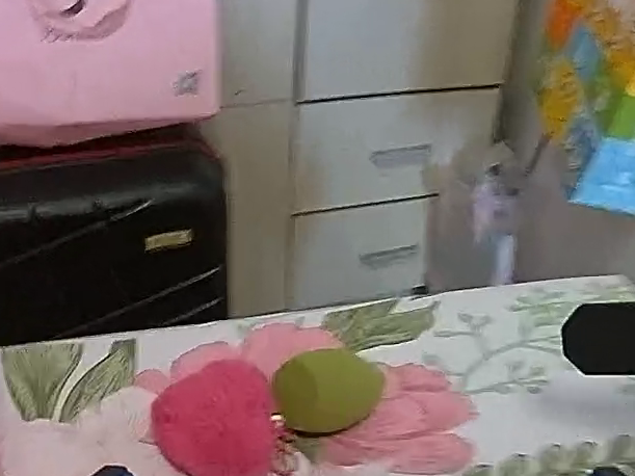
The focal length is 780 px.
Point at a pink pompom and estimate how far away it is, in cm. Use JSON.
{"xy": [214, 417], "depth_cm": 32.4}
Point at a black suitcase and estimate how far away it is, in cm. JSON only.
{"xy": [110, 234], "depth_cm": 79.7}
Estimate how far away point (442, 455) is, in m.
0.366
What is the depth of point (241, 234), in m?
1.141
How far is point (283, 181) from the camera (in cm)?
111.5
